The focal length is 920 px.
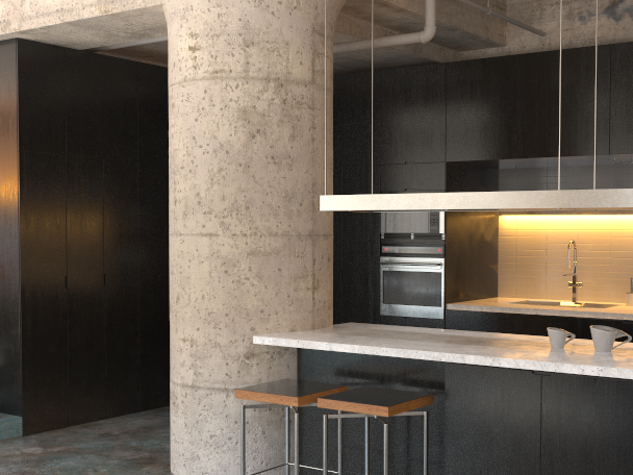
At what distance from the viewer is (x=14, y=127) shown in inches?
284

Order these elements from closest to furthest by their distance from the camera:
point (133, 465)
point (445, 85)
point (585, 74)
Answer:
point (133, 465) < point (585, 74) < point (445, 85)

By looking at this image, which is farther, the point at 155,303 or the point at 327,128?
the point at 155,303

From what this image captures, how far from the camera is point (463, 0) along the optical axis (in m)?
7.16

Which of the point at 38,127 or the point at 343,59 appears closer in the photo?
the point at 38,127

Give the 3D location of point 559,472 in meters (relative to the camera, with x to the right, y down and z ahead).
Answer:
(1.17, 1.13, 4.35)

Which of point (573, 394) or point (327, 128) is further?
point (327, 128)

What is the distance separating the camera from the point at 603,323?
702cm

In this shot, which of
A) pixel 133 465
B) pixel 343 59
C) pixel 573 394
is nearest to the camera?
pixel 573 394

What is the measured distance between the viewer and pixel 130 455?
6543 mm

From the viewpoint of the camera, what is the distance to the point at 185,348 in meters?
5.86

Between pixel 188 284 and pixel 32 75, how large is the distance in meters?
2.51

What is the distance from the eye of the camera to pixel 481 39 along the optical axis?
8350 millimetres

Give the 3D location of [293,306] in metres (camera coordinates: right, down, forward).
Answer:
(-0.14, 0.43, 5.77)

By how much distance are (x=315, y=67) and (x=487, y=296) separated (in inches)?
137

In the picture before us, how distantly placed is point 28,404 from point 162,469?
1628 mm

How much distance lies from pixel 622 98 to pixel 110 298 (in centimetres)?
443

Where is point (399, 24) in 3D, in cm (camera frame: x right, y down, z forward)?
(70, -179, 782)

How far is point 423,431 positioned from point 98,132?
13.1 ft

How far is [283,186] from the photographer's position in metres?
5.73

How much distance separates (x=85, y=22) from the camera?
6.61 metres

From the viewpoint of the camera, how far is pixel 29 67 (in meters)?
7.25

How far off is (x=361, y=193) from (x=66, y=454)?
3.43 metres
